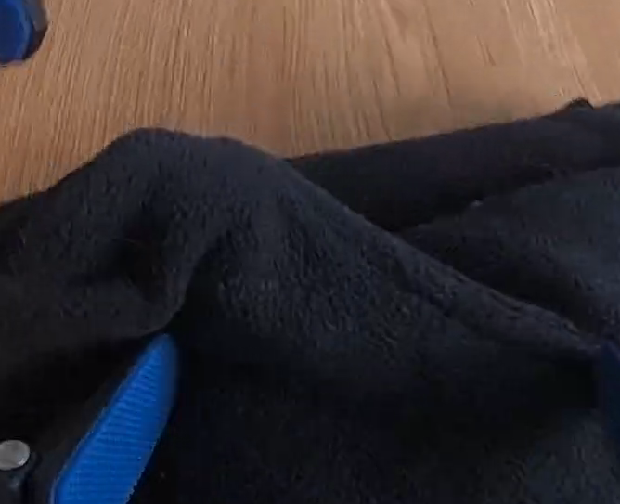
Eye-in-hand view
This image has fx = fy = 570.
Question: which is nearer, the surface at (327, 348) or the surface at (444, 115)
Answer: surface at (327, 348)

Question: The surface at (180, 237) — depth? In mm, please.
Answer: 108

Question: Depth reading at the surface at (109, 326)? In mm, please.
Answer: 104

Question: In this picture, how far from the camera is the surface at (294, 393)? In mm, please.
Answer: 118

